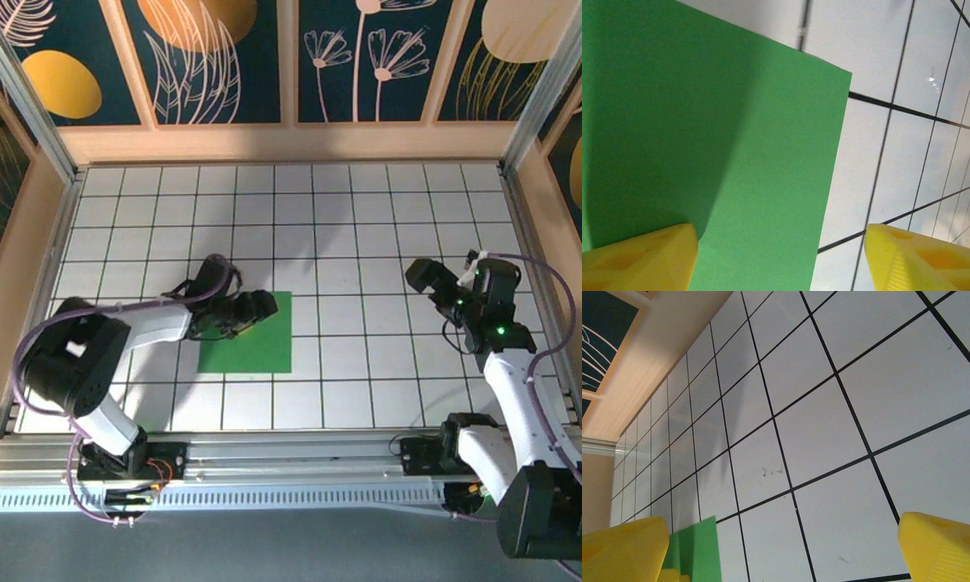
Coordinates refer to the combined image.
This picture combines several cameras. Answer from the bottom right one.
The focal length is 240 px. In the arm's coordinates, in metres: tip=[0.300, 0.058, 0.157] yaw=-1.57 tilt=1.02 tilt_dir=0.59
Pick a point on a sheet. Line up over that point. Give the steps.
Sheet: pixel (697, 552)
Going straight down, the gripper lands at: (901, 520)
Gap right in the picture ≈ -0.317 m
Gap up in the picture ≈ -0.047 m
Picture right, in the arm's axes = (cos(yaw), sin(yaw)) = (cos(-1.57), sin(-1.57)) = (0.001, -1.000)
Picture up, in the arm's axes = (-sin(yaw), cos(yaw)) = (1.000, 0.001)
Move = gap right · picture right + gap up · picture up = -0.317 · (0.001, -1.000) + (-0.047) · (1.000, 0.001) = (-0.047, 0.317) m
Target = tip + move = (0.300, 0.058) + (-0.047, 0.317) = (0.253, 0.375) m
Distance to move = √((-0.047)² + 0.317²) = 0.320 m
Already lined up (within 0.02 m)? 0.320 ≥ 0.02, so no
